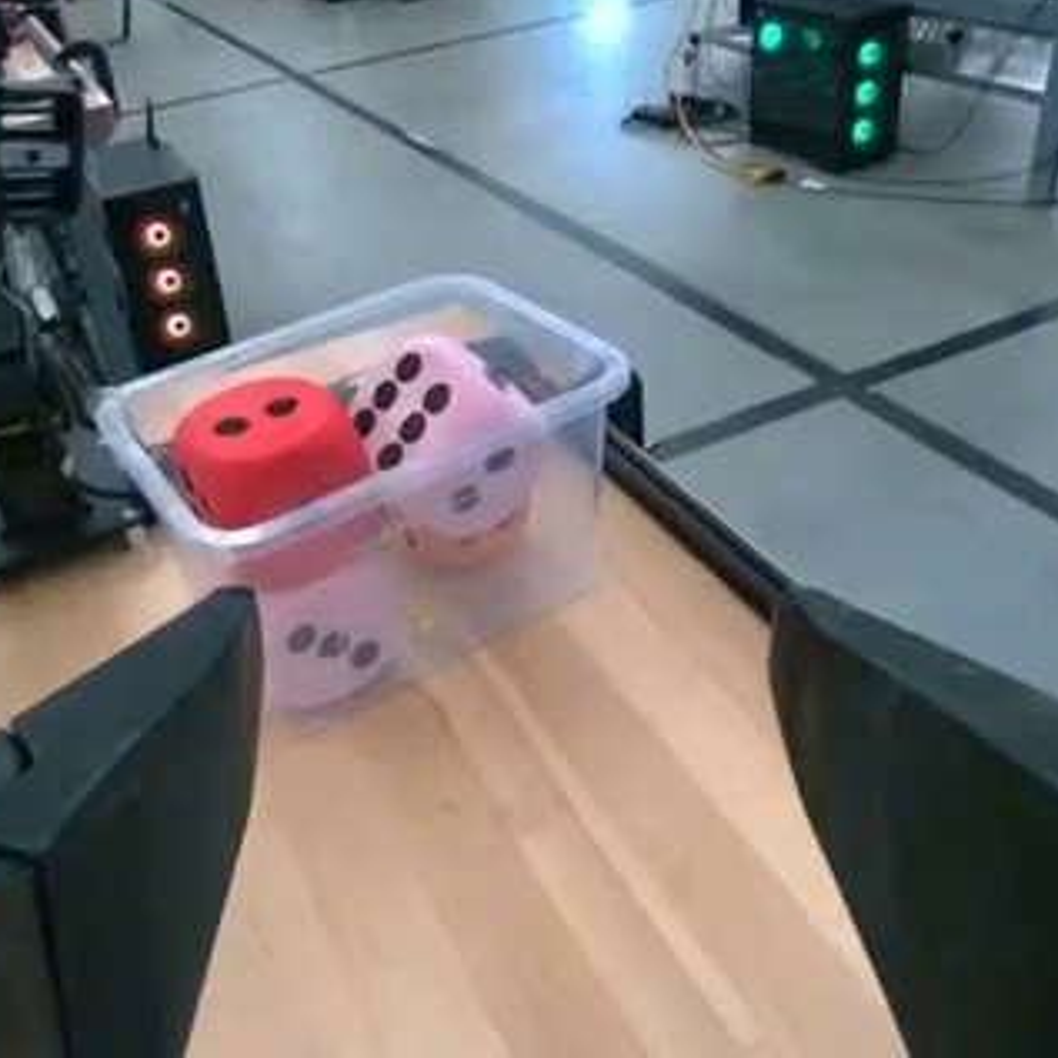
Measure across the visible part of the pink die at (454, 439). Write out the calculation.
True size ≈ 10.6 cm
Opposite edges: (408, 342), (496, 525)
Apparent size = sqrt((496 - 408)^2 + (525 - 342)^2) = 203 px
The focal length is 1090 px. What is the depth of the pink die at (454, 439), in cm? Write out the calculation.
Distance = focal length * true size / apparent size = 1090 * 10.6 / 203 = 56.9 cm
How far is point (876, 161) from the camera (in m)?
3.561
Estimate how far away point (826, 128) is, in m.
3.536
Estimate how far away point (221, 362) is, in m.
0.637
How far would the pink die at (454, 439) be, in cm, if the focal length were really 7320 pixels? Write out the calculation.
Distance = focal length * true size / apparent size = 7320 * 10.6 / 203 = 382.2 cm
